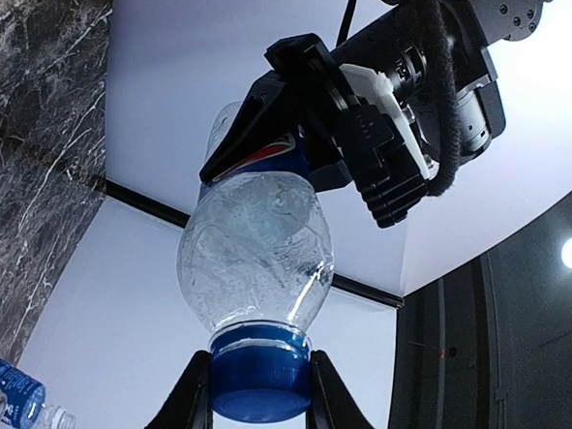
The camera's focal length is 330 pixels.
Input: To touch the blue cap seen at [260, 376], would the camera have to travel farther than the blue-labelled bottle seen at [255, 249] is from it?
[a] no
[b] yes
Output: a
Input: Should the photographer's focus distance for the blue-labelled bottle seen at [255, 249] be set nearer or farther compared with that for the blue cap seen at [260, 376]?
[a] farther
[b] nearer
Output: a
